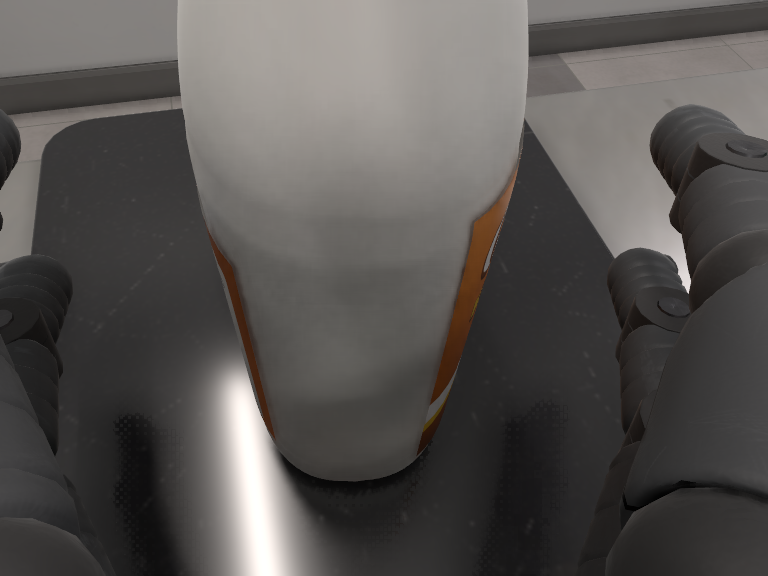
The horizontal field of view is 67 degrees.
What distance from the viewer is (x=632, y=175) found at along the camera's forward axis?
0.264 metres

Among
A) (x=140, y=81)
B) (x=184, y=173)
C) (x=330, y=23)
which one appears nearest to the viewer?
(x=330, y=23)

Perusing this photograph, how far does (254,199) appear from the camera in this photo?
0.245 feet

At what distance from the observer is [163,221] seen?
0.210 metres

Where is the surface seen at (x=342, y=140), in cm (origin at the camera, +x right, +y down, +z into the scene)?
(-0.5, -1.7, 6.8)

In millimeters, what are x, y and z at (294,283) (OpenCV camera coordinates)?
(-13, -1, 84)

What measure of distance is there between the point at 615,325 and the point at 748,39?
2.269 m

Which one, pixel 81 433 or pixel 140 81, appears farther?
pixel 140 81

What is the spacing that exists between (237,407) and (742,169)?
0.446 feet

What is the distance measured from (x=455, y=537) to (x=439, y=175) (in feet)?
0.365

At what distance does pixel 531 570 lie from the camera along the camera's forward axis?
147 millimetres

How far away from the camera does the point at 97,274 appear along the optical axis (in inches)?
7.64

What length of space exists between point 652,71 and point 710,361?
204.3cm

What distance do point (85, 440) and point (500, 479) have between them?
0.115 m

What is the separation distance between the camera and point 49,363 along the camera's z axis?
0.115m

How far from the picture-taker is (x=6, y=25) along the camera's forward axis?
1377 millimetres

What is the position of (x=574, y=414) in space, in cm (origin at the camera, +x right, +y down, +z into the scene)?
(5.6, 3.7, 17.3)

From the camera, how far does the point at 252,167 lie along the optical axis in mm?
72

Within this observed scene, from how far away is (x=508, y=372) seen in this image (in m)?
0.180

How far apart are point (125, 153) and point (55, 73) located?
5.058 ft

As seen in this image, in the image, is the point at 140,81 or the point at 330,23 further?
the point at 140,81

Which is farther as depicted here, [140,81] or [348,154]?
[140,81]

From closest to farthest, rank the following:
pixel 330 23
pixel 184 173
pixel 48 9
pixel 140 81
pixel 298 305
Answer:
pixel 330 23 → pixel 298 305 → pixel 184 173 → pixel 48 9 → pixel 140 81
